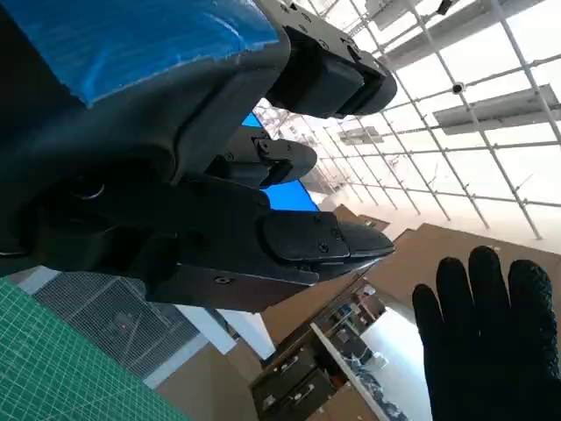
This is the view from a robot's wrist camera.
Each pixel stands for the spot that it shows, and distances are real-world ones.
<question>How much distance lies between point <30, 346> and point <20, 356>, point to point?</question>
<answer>about 1.8 centimeters</answer>
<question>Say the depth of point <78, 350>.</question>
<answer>about 37.2 centimeters</answer>
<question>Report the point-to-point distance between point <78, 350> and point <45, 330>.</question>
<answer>about 4.3 centimeters</answer>
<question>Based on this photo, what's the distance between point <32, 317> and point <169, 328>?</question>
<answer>about 94.2 centimeters</answer>
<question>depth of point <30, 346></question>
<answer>about 31.5 centimeters</answer>
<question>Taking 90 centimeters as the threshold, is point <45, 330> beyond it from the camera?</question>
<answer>no</answer>
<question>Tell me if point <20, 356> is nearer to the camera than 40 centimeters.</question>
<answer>yes</answer>
